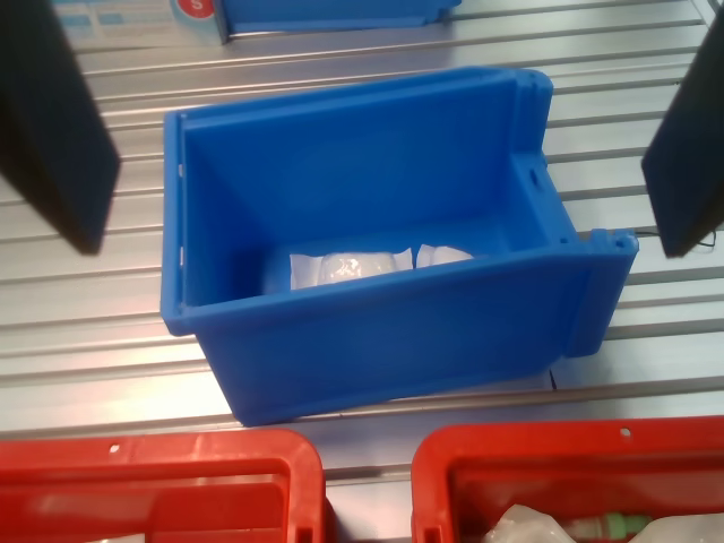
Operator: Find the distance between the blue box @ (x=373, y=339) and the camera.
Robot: 0.360 m.
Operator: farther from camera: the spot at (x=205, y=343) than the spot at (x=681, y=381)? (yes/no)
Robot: No.
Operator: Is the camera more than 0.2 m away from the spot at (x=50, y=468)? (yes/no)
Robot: Yes.
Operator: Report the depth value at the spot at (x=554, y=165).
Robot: 0.533 m.
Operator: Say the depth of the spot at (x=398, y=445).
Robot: 0.401 m.
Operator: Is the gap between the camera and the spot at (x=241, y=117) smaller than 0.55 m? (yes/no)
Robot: Yes.
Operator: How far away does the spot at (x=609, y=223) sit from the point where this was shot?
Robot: 0.494 m.
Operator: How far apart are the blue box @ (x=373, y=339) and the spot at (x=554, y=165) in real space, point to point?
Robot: 0.252 m.
